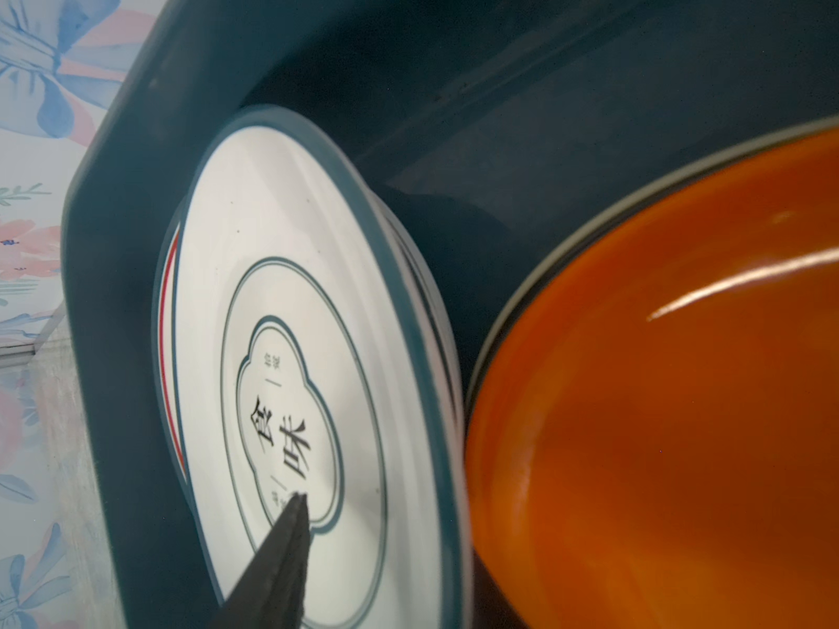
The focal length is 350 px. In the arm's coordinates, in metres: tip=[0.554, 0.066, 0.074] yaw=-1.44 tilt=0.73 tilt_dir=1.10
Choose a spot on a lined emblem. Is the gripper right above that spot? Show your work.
Lined emblem: pixel (290, 425)
Spot straight below the gripper: (377, 513)
Offset right in the picture: about -0.048 m
Offset up in the picture: about 0.008 m
Picture right, in the arm's axes = (cos(yaw), sin(yaw)) = (cos(-1.44), sin(-1.44)) = (0.130, -0.991)
Picture up, in the arm's axes = (-sin(yaw), cos(yaw)) = (0.991, 0.130)
Move = offset right * picture right + offset up * picture up = -0.048 * (0.130, -0.991) + 0.008 * (0.991, 0.130) = (0.002, 0.049) m
Goal = tip + move = (0.554, 0.066) + (0.002, 0.049) = (0.556, 0.115) m
Distance to move = sqrt(0.002^2 + 0.049^2) = 0.049 m
Lined up (within 0.02 m)? 0.049 >= 0.02, so no
